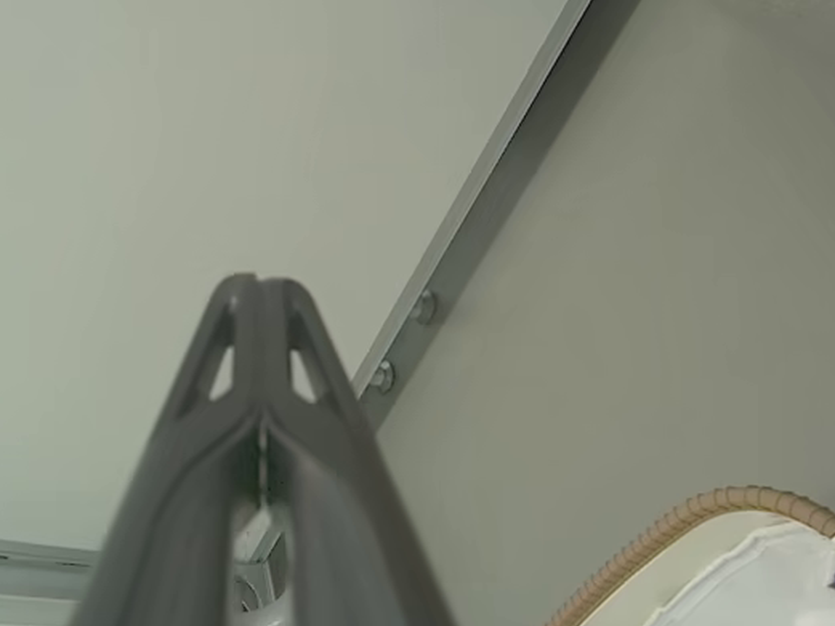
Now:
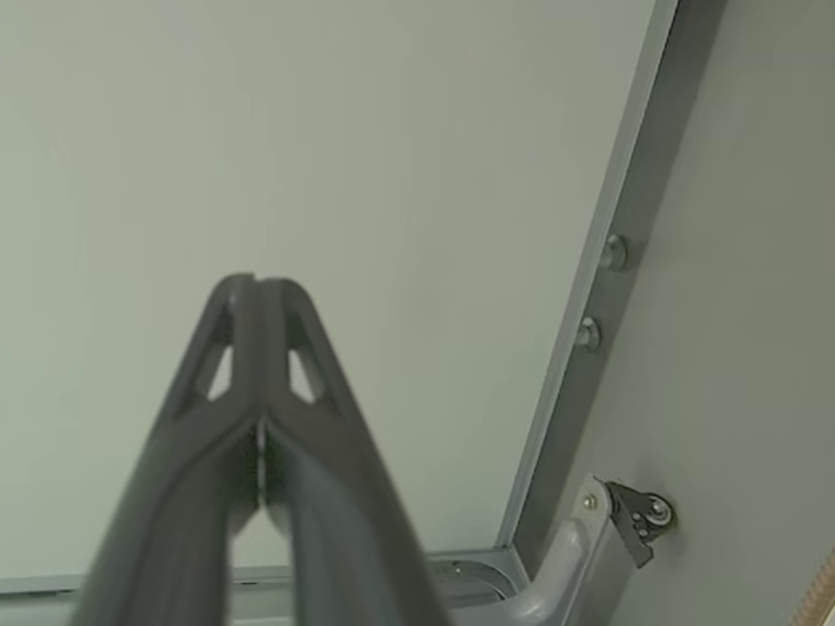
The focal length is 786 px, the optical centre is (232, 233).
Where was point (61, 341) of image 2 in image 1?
out of view
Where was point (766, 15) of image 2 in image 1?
[607, 126]
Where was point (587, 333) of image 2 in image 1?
[384, 375]
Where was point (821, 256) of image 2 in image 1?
[600, 350]
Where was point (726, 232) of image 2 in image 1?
[526, 310]
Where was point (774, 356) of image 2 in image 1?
[540, 429]
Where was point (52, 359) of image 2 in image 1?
out of view
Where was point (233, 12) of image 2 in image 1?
out of view
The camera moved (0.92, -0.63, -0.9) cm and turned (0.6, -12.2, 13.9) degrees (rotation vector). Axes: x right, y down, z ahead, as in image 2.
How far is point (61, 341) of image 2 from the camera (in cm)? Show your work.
Match in image 1: out of view, so can't triangulate
Depth by eye ≈ 75.1 cm
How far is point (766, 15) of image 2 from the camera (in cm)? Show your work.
Match in image 1: (607, 126)
Lens distortion: too large to triangulate
Depth by eye ≈ 62.7 cm
